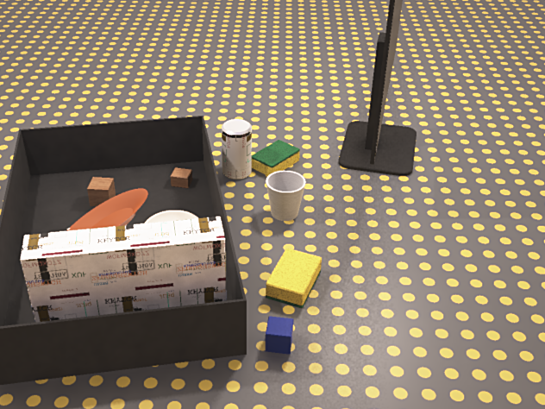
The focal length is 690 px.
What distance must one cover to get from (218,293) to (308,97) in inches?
35.72

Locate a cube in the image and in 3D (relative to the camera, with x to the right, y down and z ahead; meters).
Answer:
(278,335), at (0.010, 0.209, 1.107)

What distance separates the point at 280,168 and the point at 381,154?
0.247m

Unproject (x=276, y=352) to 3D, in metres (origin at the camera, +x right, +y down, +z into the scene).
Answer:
(0.006, 0.241, 1.129)

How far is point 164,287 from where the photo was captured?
3.508 feet

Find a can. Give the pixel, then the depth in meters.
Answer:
(236, 148), 1.490 meters

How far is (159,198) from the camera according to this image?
1470 mm

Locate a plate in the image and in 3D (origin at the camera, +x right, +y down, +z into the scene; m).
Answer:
(113,211), at (-0.294, 0.014, 1.262)

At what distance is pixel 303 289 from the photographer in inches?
47.38

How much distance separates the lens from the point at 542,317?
3.981 ft

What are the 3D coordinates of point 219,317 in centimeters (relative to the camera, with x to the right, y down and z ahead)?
(-8.2, 17.4, 106.6)

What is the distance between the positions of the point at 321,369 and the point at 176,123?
67.8 cm

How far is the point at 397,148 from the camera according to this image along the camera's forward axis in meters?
1.646

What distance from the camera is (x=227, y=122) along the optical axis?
1503mm

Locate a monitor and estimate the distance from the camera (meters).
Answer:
(391, 136), 1.692 meters

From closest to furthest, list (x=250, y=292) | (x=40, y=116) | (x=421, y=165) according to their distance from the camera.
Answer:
(x=250, y=292)
(x=421, y=165)
(x=40, y=116)

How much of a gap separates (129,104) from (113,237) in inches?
33.92

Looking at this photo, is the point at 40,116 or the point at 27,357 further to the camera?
the point at 40,116

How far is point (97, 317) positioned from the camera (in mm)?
1019

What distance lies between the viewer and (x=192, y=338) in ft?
3.550
